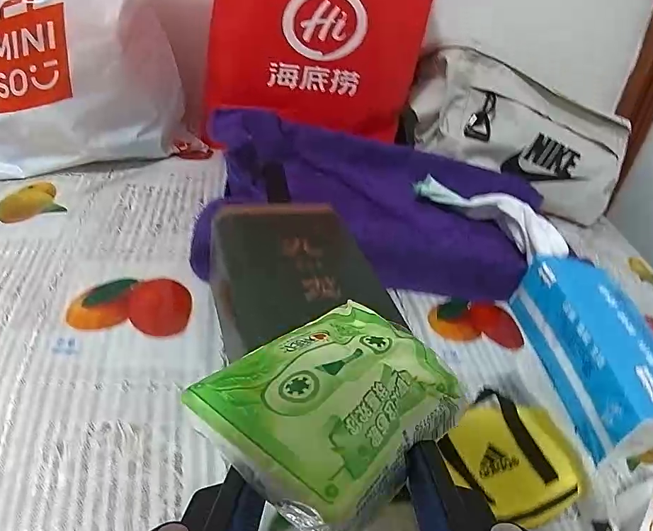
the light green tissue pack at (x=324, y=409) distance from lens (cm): 10.0
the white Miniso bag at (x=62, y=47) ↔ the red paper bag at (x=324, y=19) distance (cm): 25.1
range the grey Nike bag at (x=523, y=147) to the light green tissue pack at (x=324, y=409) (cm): 48.9
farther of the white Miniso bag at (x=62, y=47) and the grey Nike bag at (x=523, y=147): grey Nike bag
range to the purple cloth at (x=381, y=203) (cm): 41.3
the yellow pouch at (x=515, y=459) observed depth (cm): 19.6
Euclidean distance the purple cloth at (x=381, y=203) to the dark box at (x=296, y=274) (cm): 22.2
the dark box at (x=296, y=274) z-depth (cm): 21.1
